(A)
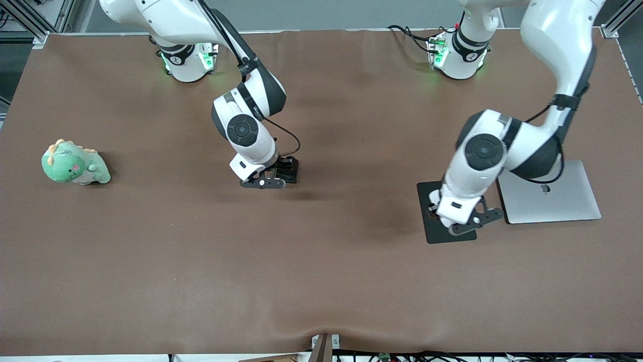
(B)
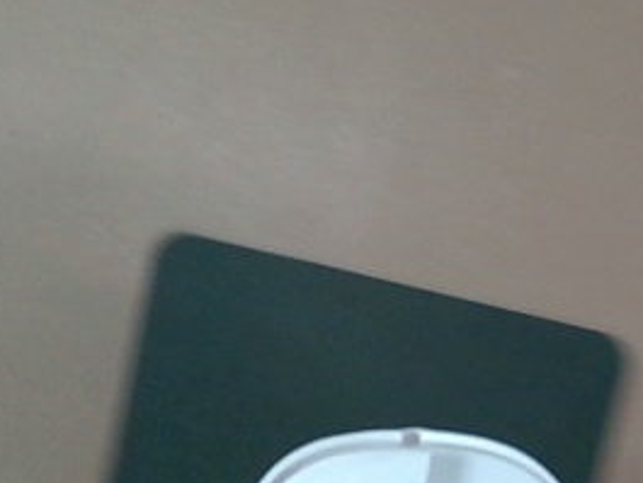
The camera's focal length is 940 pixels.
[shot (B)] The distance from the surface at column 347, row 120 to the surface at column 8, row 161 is 12.1 cm.
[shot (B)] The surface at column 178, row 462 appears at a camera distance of 32.4 cm.
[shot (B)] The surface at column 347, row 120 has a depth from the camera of 31.6 cm.
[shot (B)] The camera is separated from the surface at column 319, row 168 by 31.8 cm.
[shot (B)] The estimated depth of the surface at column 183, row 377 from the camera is 32.5 cm.
